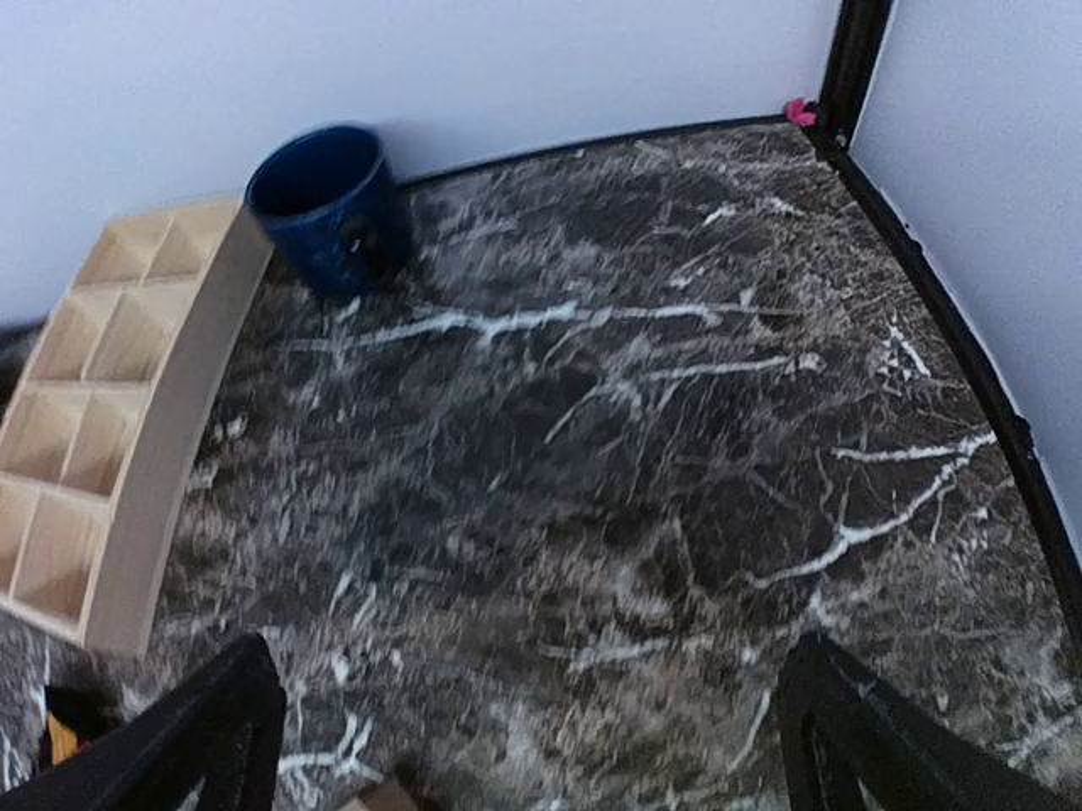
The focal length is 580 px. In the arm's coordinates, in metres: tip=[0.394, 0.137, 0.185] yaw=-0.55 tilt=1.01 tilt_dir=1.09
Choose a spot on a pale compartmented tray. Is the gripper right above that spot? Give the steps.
Pale compartmented tray: at (114, 396)
Spot straight below the gripper: (572, 717)
Offset right in the picture ≈ -0.282 m
Offset up in the picture ≈ 0.165 m
Picture right, in the arm's axes = (cos(yaw), sin(yaw)) = (cos(-0.55), sin(-0.55)) = (0.853, -0.523)
Picture up, in the arm's axes = (-sin(yaw), cos(yaw)) = (0.523, 0.853)
Move = offset right × picture right + offset up × picture up = -0.282 × (0.853, -0.523) + 0.165 × (0.523, 0.853) = (-0.154, 0.288) m
New position = tip + move = (0.394, 0.137) + (-0.154, 0.288) = (0.240, 0.425) m
Distance to move = √((-0.154)² + 0.288²) = 0.327 m
Lined up (within 0.02 m)? 0.327 ≥ 0.02, so no
